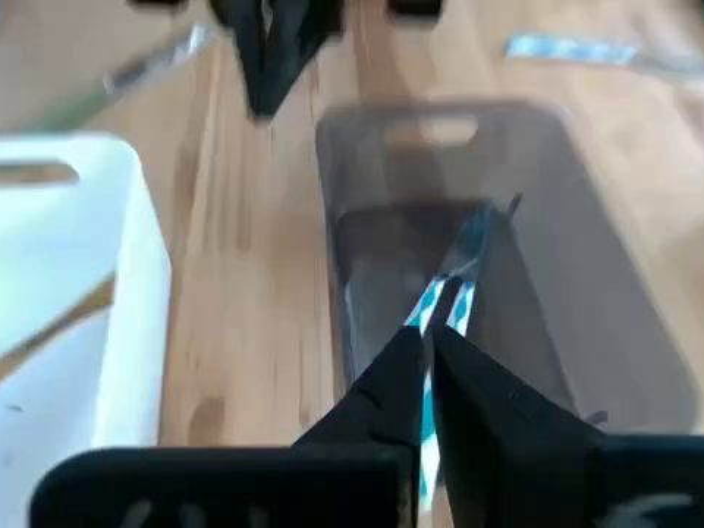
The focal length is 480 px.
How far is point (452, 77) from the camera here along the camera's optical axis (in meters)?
0.410

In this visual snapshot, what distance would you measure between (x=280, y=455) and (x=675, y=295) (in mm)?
340

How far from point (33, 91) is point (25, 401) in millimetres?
253

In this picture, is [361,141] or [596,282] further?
[361,141]

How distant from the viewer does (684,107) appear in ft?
1.305

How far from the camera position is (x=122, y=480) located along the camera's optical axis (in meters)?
0.036

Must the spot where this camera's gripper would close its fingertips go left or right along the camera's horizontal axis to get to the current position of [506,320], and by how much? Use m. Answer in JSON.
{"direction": "right", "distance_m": 0.077}

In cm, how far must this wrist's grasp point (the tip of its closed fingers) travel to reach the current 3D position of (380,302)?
18.0

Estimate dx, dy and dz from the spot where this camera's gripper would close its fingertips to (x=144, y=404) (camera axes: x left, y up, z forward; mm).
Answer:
(114, -47, 120)

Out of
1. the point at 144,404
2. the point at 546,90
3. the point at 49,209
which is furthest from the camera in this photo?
the point at 546,90

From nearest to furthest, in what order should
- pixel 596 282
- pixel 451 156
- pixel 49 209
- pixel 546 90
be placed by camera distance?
1. pixel 49 209
2. pixel 596 282
3. pixel 451 156
4. pixel 546 90

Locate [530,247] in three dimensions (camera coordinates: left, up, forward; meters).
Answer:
(-0.120, 0.011, 0.314)

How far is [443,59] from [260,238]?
0.805 feet

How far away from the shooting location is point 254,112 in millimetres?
238

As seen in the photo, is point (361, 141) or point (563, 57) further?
point (563, 57)

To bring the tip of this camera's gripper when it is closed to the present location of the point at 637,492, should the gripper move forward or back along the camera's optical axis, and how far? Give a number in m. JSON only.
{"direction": "back", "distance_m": 0.074}

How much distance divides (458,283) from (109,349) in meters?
0.159

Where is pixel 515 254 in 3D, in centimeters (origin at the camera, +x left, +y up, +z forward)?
(-10.9, 0.6, 31.1)

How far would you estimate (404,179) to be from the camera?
343mm

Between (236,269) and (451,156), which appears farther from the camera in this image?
(451,156)

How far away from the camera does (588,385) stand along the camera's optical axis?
0.263 meters

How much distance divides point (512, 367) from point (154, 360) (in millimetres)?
195

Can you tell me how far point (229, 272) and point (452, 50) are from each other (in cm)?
29.3

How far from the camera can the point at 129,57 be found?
407 millimetres

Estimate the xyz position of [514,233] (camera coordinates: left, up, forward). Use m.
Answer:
(-0.111, 0.021, 0.320)

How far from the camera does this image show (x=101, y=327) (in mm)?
274

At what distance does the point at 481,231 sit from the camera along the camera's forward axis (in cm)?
32.1
